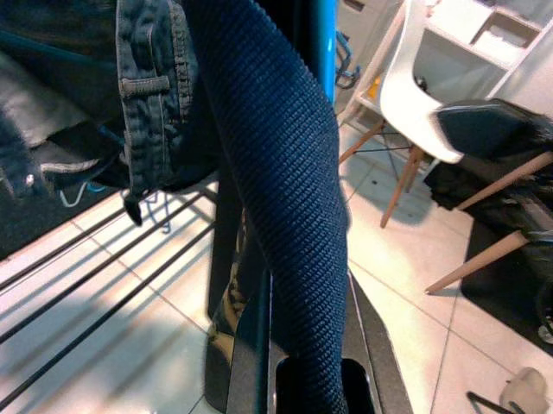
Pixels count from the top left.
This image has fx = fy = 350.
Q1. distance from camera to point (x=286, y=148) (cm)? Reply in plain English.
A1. The depth is 6.2 cm.

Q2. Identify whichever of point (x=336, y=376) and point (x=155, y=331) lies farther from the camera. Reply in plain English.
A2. That's point (x=155, y=331).

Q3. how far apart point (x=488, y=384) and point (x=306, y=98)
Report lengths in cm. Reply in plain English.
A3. approx 133.4 cm

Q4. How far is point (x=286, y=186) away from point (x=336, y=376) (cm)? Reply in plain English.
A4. It comes to 3.7 cm.

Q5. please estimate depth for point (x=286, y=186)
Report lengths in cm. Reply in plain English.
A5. 6.3 cm from the camera.

